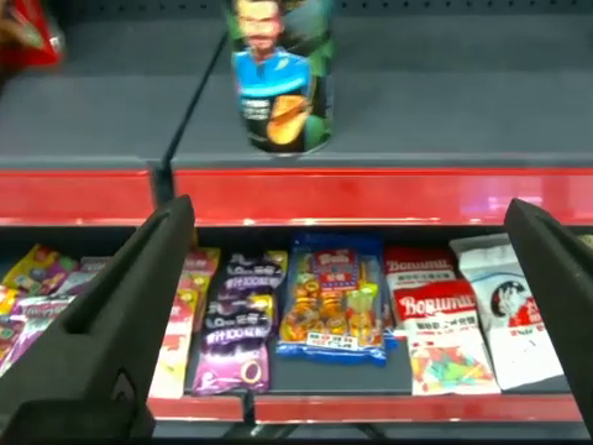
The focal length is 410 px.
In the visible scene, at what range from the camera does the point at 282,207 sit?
27.7cm

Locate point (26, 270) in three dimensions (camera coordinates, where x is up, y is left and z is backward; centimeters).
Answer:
(-8.3, 46.7, -73.2)

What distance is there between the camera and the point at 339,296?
62.3 cm

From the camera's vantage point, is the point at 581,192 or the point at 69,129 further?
the point at 69,129

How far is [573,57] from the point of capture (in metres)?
0.38

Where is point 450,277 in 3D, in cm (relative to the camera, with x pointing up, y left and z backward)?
(-9.1, -25.4, -64.9)

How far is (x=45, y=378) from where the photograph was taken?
0.07 m

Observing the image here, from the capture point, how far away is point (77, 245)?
781mm

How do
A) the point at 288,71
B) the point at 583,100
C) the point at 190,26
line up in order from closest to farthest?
1. the point at 288,71
2. the point at 583,100
3. the point at 190,26

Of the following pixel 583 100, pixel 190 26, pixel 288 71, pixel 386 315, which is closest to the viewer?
pixel 288 71

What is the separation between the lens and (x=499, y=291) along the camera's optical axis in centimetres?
59.9

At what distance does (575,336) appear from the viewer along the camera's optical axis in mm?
89

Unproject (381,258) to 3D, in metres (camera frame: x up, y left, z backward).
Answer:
(-0.063, -0.146, -0.683)

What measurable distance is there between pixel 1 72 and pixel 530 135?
0.48 meters

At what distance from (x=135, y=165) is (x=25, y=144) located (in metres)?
0.10

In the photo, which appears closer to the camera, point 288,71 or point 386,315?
point 288,71

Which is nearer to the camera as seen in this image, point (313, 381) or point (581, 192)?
point (581, 192)

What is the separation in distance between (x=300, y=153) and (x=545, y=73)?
25.3cm

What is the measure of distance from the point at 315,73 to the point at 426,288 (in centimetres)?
46.5

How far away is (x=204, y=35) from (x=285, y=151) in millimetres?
255

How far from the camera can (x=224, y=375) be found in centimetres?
56.8

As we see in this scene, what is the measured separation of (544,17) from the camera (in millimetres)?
448
